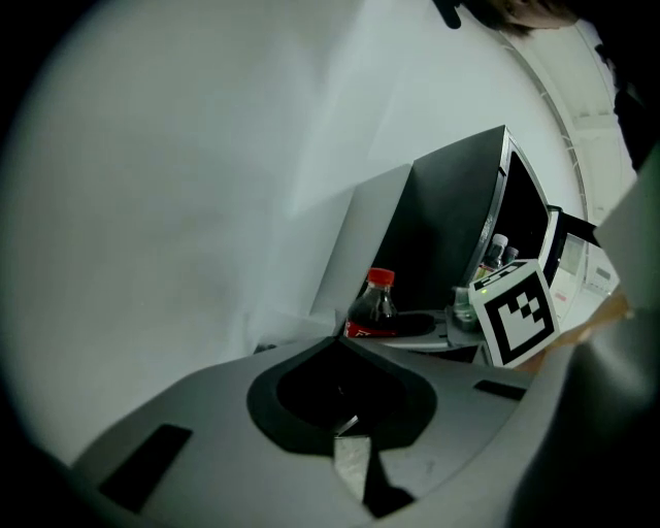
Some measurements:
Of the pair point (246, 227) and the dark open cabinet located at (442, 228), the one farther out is point (246, 227).
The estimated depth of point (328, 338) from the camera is 0.102 m.
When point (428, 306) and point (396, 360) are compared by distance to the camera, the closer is point (396, 360).
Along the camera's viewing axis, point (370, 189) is 0.490 m out.
